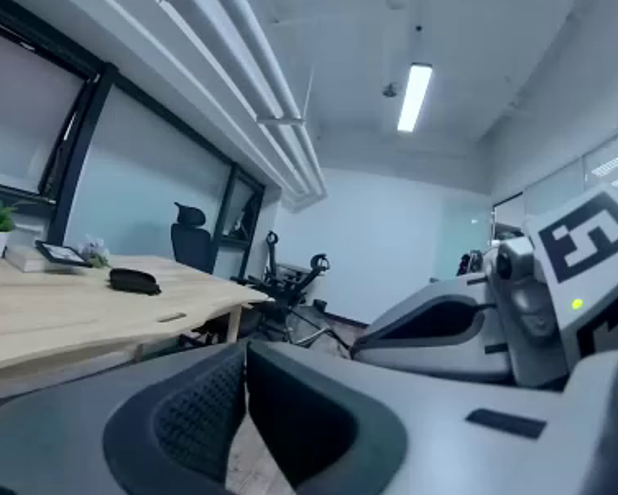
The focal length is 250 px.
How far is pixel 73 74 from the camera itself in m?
0.76

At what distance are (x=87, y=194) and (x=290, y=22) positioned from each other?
2.37 meters

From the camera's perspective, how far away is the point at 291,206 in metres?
4.14

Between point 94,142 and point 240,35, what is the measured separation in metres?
1.06

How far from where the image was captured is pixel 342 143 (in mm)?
4318

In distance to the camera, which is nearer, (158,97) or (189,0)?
(189,0)

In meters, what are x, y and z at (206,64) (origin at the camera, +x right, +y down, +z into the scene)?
(-0.601, -1.175, 1.243)

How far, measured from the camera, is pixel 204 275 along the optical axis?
1280mm

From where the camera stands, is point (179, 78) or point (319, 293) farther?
point (319, 293)

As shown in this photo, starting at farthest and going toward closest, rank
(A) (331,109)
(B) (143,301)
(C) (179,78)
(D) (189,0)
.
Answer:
1. (A) (331,109)
2. (C) (179,78)
3. (D) (189,0)
4. (B) (143,301)

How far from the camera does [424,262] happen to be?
4033mm

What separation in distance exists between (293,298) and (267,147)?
63.65 inches

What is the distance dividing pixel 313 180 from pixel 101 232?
2.86 metres

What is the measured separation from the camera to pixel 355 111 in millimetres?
3638

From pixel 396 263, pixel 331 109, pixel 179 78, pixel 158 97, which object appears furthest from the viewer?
pixel 396 263

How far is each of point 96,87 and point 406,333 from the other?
5.386 feet

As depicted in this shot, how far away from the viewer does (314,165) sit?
2.90 metres

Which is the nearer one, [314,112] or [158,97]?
[158,97]

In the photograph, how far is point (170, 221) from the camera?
1888 mm

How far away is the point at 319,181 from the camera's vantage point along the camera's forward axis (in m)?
3.64

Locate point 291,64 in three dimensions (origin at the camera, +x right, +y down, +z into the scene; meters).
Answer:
(-0.107, -2.168, 2.533)

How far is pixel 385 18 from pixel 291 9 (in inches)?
35.84

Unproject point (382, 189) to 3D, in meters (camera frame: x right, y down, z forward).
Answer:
(1.254, -0.950, 4.186)
